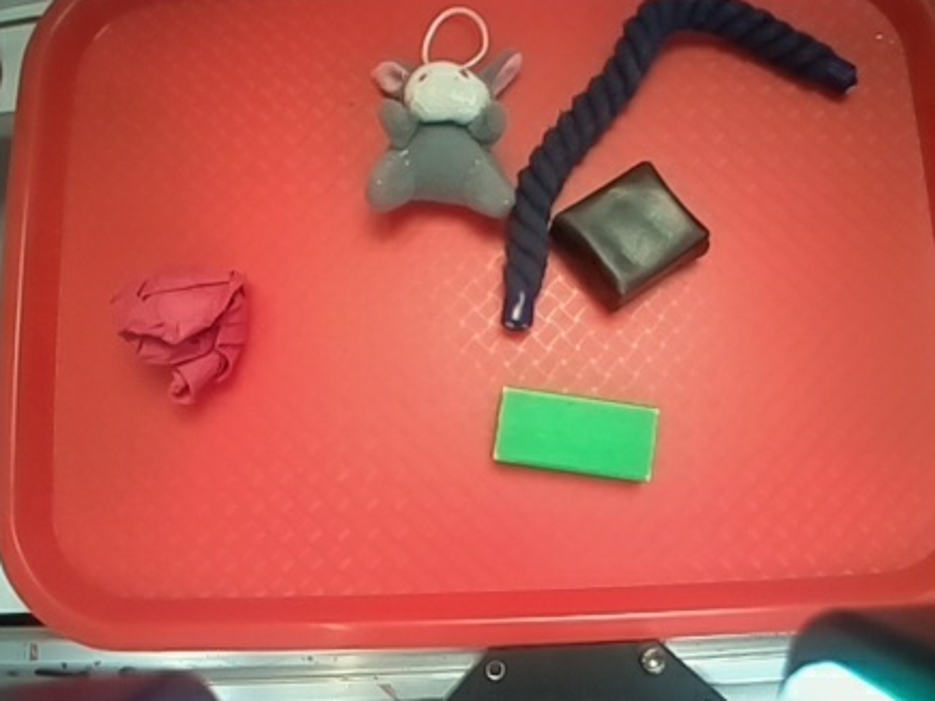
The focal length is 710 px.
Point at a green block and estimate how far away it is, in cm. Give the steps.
Position in the image: (574, 437)
Opposite edges: (496, 424), (656, 446)
Size in pixels = √((656 - 496)² + (446 - 424)²) = 162 px
Actual size ≈ 6.9 cm
Distance from the camera = focal length · actual size / size in pixels = 710 · 6.9 / 162 = 30.2 cm
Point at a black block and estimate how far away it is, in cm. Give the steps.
Position in the image: (628, 233)
Opposite edges: (600, 190), (658, 278)
Size in pixels = √((658 - 600)² + (278 - 190)²) = 105 px
Actual size ≈ 4.6 cm
Distance from the camera = focal length · actual size / size in pixels = 710 · 4.6 / 105 = 31.1 cm
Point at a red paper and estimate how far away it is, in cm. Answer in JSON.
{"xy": [188, 327], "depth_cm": 27.5}
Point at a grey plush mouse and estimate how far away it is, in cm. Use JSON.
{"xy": [443, 132], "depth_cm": 29.8}
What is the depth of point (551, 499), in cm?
31.1
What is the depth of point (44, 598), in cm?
28.2
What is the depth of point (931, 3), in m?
0.334
